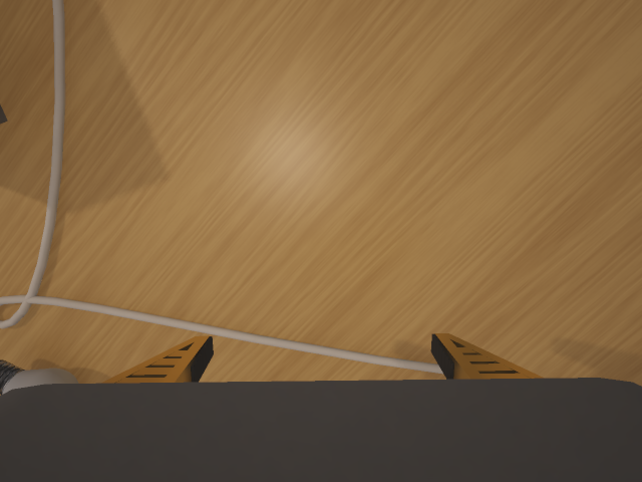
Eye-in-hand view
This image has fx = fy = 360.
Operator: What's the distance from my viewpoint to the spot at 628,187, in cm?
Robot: 13.4 centimetres.
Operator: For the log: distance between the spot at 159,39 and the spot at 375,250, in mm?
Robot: 116 millimetres.
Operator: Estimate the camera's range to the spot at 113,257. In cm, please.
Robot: 15.7 centimetres.
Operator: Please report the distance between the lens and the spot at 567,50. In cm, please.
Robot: 12.8 centimetres.
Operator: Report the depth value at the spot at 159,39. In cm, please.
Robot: 13.8 centimetres.
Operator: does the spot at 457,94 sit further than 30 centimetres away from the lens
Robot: No.
